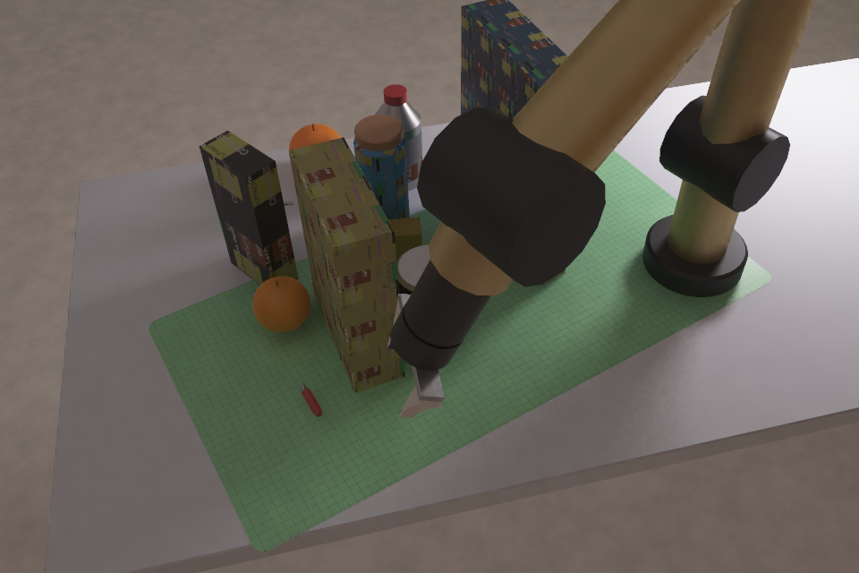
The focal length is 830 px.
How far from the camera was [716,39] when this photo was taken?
2769 mm

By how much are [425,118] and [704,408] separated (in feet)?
5.775

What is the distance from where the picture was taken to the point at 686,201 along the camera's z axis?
941 millimetres

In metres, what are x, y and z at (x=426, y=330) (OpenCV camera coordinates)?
(-0.002, 0.035, 0.661)

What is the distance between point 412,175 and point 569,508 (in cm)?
79.7

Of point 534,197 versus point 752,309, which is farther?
point 752,309

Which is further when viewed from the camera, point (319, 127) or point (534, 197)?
point (319, 127)

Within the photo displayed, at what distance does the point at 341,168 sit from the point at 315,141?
0.305m

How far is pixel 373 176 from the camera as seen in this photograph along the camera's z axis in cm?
100.5

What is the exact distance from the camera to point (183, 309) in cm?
100.0

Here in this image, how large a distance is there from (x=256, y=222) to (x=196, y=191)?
272mm

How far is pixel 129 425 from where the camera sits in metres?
0.885

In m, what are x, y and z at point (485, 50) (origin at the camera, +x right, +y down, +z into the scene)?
(0.061, -0.259, 0.909)

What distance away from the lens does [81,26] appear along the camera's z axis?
2.932 metres

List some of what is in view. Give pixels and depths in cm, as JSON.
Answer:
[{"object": "plug", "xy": [310, 400], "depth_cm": 88.9}, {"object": "jar", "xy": [384, 162], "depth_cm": 98.9}]

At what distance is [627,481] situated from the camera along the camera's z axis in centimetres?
163.1

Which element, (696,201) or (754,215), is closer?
(696,201)

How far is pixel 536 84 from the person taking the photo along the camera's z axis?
2.691 feet
